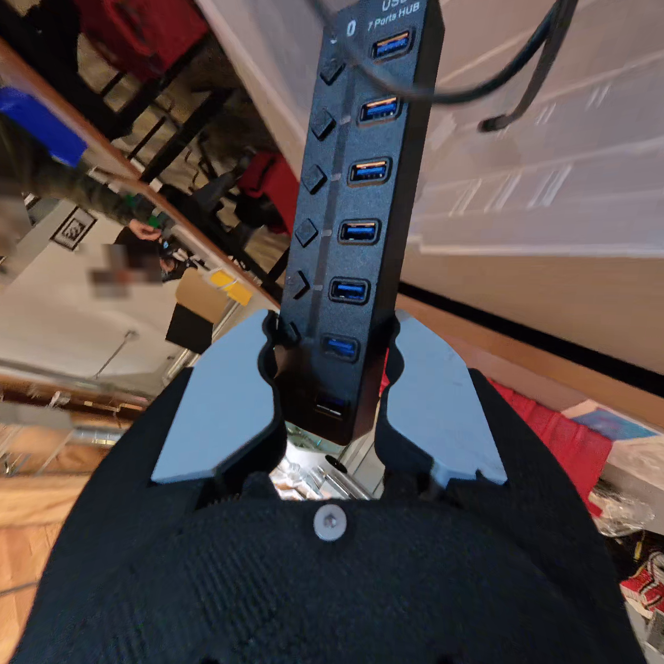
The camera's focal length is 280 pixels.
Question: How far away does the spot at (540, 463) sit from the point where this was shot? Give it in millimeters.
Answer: 64 mm

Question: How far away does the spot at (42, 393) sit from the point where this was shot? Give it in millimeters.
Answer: 2847 mm

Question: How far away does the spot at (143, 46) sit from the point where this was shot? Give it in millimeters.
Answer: 1051 mm

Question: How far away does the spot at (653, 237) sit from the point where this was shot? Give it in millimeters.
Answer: 102 mm

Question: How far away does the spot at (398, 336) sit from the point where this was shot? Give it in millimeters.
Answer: 106 mm

